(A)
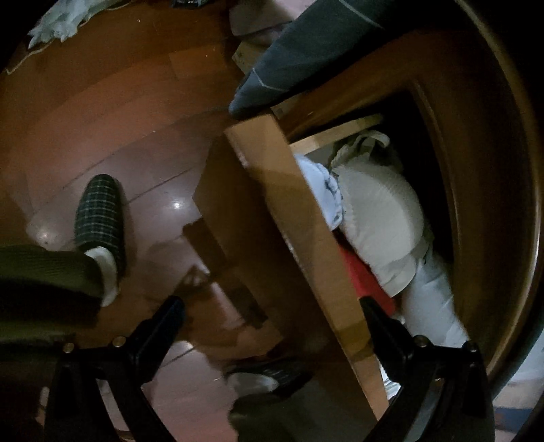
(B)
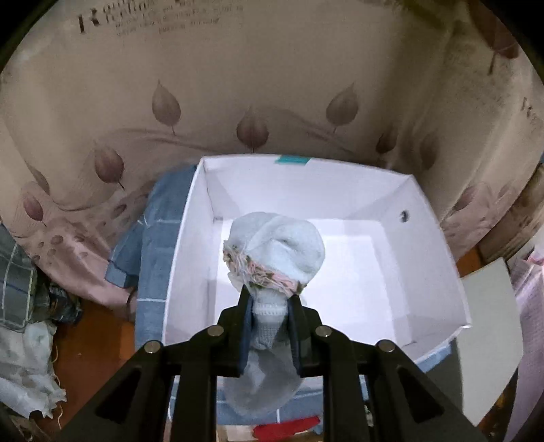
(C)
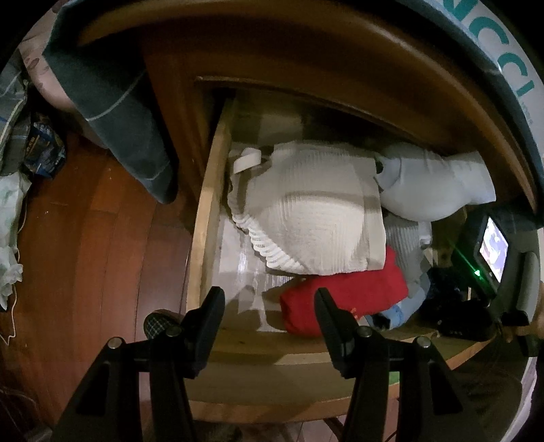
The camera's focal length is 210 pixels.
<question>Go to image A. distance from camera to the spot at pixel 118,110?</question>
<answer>317 mm</answer>
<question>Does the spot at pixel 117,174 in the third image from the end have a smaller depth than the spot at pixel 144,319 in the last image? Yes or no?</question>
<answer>yes</answer>
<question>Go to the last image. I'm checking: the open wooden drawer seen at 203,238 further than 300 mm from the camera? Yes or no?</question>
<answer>no</answer>
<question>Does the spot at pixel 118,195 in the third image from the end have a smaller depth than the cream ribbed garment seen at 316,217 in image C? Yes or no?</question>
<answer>no</answer>
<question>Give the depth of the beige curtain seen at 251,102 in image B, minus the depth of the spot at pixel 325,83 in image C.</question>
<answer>192 mm</answer>
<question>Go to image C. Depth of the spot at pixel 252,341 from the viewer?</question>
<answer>171 mm</answer>
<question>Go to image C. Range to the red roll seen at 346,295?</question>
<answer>166 mm</answer>
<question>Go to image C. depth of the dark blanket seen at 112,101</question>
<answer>85 mm</answer>
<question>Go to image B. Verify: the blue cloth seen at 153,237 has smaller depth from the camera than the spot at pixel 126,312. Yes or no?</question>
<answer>yes</answer>
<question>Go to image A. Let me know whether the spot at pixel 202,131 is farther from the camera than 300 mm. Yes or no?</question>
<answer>yes</answer>
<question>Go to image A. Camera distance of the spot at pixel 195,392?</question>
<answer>402 mm</answer>
